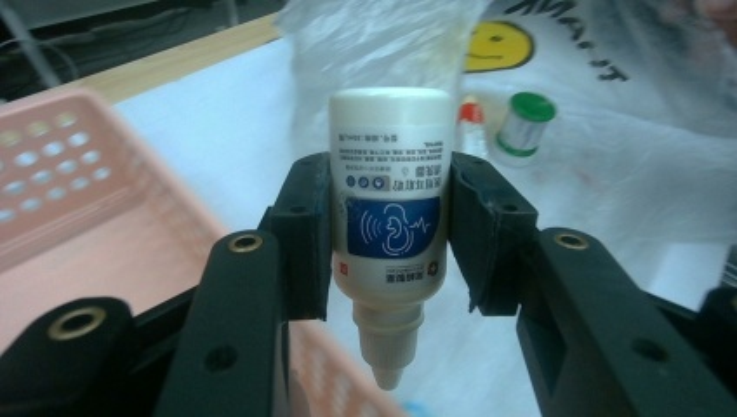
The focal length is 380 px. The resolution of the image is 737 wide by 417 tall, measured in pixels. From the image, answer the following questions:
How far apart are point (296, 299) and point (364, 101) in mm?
50

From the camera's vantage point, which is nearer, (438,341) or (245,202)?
(438,341)

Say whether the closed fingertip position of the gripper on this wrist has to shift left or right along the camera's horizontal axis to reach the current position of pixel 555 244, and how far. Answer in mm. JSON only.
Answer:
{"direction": "right", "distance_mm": 32}

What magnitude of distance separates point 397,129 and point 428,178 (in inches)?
0.60

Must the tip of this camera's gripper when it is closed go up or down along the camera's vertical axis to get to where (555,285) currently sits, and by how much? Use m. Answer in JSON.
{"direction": "down", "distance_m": 0.018}

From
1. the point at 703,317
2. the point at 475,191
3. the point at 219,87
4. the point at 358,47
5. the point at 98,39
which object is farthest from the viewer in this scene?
the point at 98,39

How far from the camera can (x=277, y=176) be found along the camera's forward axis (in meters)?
0.316

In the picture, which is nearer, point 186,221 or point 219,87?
point 186,221

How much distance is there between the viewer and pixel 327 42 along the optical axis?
215 millimetres

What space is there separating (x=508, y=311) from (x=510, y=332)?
0.179 m

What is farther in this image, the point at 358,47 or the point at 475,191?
the point at 358,47

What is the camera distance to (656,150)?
37.3 centimetres

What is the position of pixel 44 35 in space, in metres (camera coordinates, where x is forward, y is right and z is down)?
(1.307, -1.132, -0.606)

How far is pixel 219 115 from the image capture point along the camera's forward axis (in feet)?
1.179

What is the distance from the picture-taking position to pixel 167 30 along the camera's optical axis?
5.561ft

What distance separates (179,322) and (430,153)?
2.68 inches

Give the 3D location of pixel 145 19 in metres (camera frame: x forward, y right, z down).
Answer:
(1.645, -0.985, -0.833)

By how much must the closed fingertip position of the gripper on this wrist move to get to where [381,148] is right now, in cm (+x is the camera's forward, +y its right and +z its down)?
(-1.3, -0.2, -1.0)

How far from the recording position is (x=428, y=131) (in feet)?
0.311

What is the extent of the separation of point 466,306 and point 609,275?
0.649 ft

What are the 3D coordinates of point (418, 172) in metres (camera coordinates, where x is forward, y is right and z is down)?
(0.097, 0.012, -0.009)

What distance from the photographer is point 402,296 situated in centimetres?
10.2

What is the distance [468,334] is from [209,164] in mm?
244

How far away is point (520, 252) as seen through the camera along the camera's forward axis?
81 mm

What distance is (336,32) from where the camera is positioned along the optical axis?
215 mm

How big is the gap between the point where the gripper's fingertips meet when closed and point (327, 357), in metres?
0.080

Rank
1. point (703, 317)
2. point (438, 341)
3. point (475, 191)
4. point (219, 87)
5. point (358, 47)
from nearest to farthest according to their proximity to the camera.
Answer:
point (703, 317)
point (475, 191)
point (358, 47)
point (438, 341)
point (219, 87)
